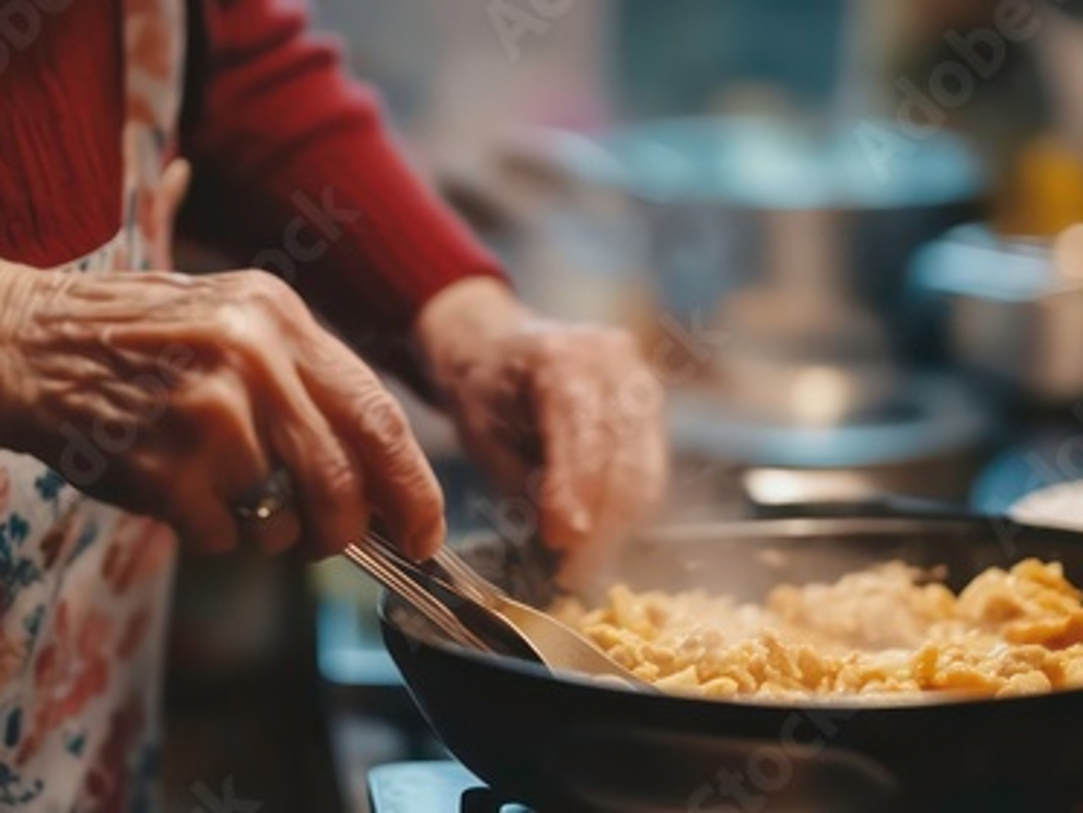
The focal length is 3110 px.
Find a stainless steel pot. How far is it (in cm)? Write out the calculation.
Pixel: (782, 222)
Opposite edges: (561, 164), (965, 219)
Span in pixels = √((965 − 561)² + (219 − 164)²) = 408 px
Physical span ≈ 25.0 cm
Distance = focal length × physical span ÷ span in pixels = 3110 × 25.0 ÷ 408 = 190.6 cm
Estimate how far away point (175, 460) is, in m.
1.020
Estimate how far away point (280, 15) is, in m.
1.359
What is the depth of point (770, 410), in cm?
187.4
